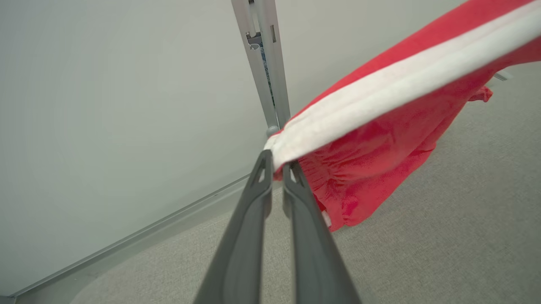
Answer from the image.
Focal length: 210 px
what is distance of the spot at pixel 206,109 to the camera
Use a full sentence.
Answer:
The camera is separated from the spot at pixel 206,109 by 43.7 cm.
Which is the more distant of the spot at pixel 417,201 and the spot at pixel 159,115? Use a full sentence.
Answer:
Of the spot at pixel 417,201 and the spot at pixel 159,115, the more distant from the viewpoint is the spot at pixel 159,115.
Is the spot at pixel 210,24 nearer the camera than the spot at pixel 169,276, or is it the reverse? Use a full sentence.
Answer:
Comparing the spot at pixel 210,24 with the spot at pixel 169,276, the nearer to the camera is the spot at pixel 169,276.
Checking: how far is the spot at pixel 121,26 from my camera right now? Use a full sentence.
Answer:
From the look of it, the spot at pixel 121,26 is 30.4 cm from the camera.
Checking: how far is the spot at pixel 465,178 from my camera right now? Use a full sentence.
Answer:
The distance from the camera to the spot at pixel 465,178 is 30.2 cm.
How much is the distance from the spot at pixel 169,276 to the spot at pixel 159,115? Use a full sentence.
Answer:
The actual distance between the spot at pixel 169,276 and the spot at pixel 159,115 is close to 28.7 cm.
